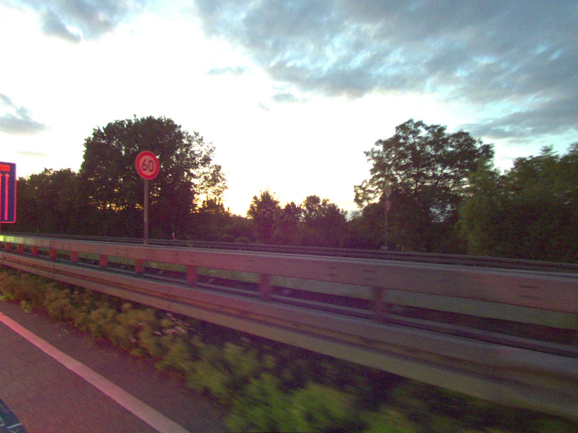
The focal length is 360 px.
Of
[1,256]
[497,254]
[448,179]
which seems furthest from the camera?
[448,179]

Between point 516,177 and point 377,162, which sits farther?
point 516,177

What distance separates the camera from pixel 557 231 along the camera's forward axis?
593 inches

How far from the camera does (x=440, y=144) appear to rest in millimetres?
31175

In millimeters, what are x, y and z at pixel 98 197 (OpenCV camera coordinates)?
(-19620, -1868, 36060)

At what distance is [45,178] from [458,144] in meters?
52.0

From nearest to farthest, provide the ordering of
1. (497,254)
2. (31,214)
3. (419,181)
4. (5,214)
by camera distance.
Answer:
(497,254)
(5,214)
(419,181)
(31,214)

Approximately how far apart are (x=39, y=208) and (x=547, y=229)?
5799cm

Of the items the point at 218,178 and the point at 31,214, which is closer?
the point at 218,178

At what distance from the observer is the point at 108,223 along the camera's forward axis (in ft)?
122

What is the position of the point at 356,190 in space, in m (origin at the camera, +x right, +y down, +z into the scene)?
(6.08, -2.29, 33.17)

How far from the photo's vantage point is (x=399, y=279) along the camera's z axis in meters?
12.1

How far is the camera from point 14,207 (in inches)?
761

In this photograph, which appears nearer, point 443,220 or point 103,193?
point 443,220

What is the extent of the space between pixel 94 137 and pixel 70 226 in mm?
16103

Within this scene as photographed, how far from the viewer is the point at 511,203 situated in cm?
1669

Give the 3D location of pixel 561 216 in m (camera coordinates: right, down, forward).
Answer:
(11.06, 0.01, 15.22)

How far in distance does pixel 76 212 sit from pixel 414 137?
117 feet

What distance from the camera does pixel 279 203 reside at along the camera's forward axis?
3922 cm

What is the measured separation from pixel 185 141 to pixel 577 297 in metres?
32.2

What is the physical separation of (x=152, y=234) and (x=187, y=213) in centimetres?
384

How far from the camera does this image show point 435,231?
95.9 feet

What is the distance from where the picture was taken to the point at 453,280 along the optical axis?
12290mm
